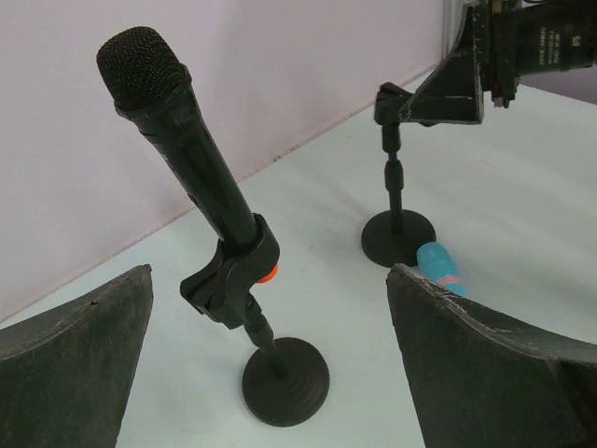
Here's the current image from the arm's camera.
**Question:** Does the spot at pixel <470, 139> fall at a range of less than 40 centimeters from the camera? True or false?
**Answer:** False

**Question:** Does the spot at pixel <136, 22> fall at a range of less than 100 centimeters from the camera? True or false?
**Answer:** True

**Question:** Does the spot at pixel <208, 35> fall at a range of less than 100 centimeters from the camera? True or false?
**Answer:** True

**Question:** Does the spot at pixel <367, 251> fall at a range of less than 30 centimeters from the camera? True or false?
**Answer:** False

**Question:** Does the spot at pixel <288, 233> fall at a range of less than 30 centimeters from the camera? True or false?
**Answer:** False

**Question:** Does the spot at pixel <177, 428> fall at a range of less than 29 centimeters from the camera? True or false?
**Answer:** False

